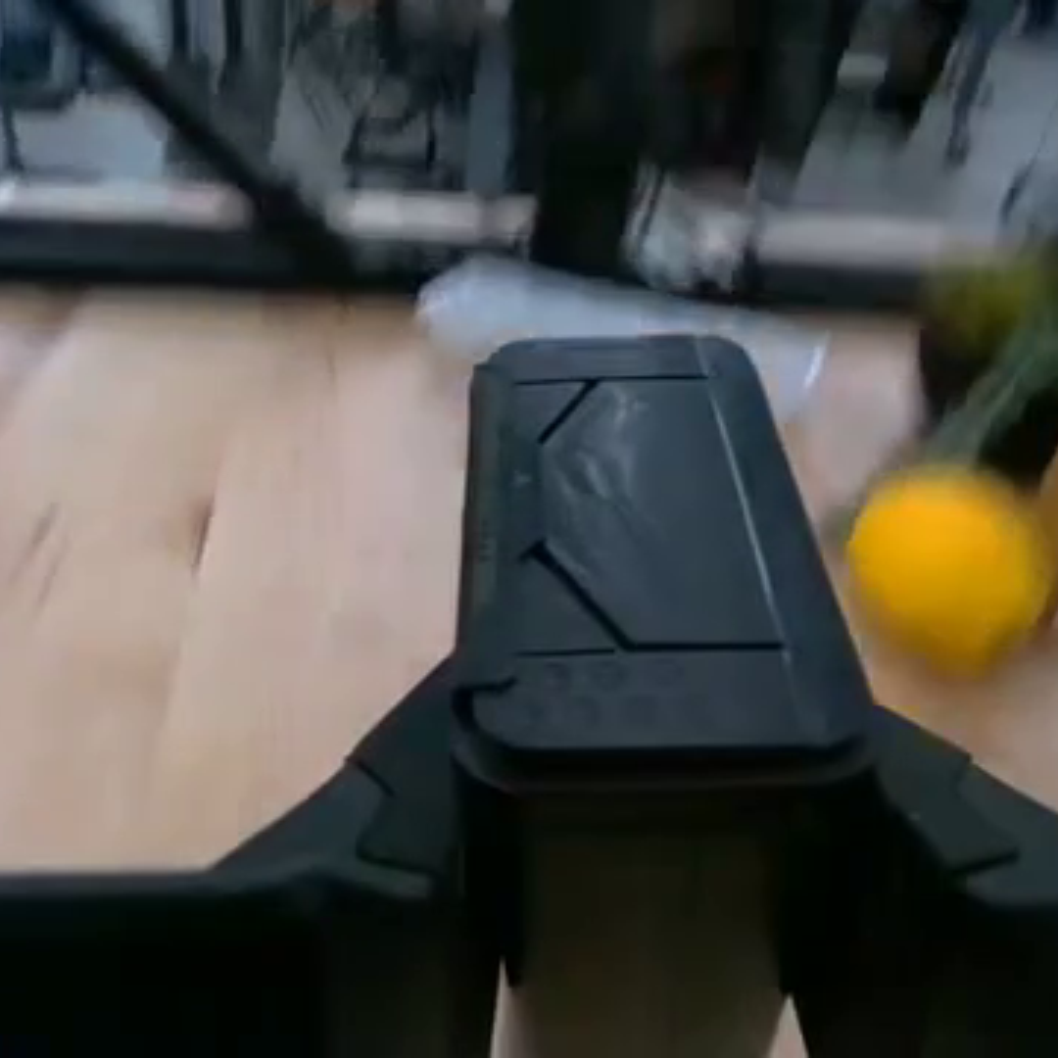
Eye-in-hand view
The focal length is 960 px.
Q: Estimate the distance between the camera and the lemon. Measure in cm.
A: 28.4 cm
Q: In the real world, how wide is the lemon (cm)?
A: 6.2 cm
